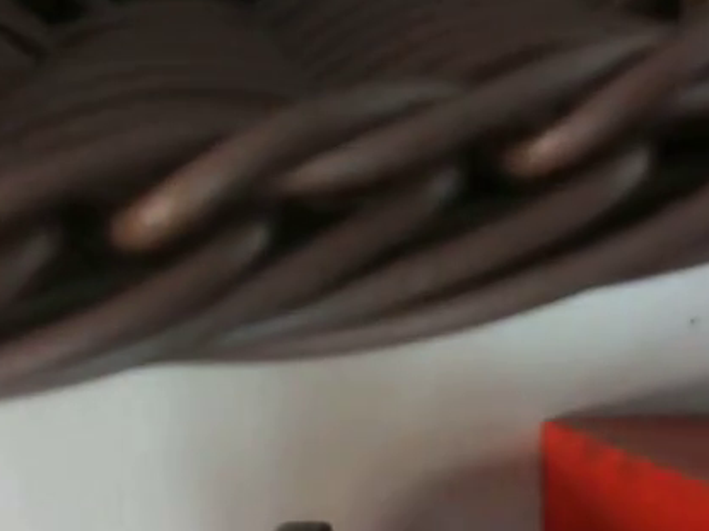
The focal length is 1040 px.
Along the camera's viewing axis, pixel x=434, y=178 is 6.4 centimetres out.
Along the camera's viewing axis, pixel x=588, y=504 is 11.0 centimetres out.
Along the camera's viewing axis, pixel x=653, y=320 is 13.0 centimetres out.
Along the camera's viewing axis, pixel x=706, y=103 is 6.5 centimetres out.
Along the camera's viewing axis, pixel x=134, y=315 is 6.3 centimetres out.
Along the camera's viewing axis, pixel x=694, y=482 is 8.9 centimetres out.
